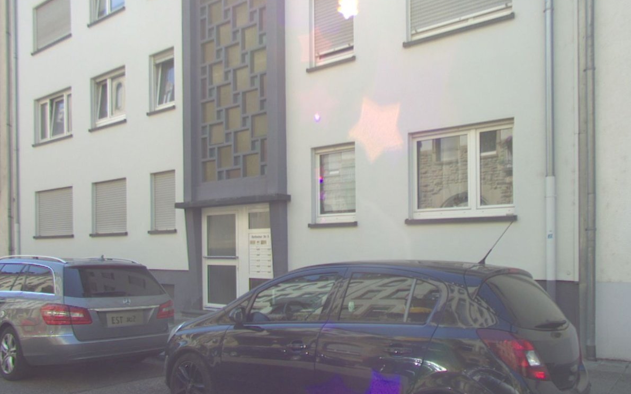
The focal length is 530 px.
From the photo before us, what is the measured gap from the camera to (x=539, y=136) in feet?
23.8

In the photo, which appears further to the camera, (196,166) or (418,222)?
(196,166)

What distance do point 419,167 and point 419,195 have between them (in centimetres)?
45

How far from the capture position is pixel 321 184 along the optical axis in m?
9.85

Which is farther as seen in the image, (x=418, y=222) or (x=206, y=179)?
(x=206, y=179)

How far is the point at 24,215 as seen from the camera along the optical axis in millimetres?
16909

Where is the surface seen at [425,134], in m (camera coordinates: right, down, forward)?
(1.75, -0.95, 8.49)

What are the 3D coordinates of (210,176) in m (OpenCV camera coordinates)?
(-2.33, -0.44, 11.84)

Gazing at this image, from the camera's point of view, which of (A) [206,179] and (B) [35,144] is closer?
(A) [206,179]

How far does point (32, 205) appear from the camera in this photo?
655 inches

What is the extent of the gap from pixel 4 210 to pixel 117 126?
23.9 feet

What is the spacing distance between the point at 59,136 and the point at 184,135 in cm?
898

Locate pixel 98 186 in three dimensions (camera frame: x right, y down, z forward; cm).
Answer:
(-589, -27, 1446)

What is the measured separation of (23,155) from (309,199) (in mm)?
11875

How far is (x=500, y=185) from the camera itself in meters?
8.07

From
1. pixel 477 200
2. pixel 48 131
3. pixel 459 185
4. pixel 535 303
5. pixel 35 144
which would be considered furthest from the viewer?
pixel 48 131

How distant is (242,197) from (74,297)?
198 inches

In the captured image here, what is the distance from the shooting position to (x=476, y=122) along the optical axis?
790cm

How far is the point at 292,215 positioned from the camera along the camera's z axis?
9.94 meters

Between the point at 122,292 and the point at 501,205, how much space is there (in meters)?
5.34

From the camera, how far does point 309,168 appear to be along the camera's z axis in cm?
977

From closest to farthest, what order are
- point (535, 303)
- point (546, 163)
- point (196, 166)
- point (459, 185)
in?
point (535, 303) < point (546, 163) < point (459, 185) < point (196, 166)

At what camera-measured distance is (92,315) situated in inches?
236
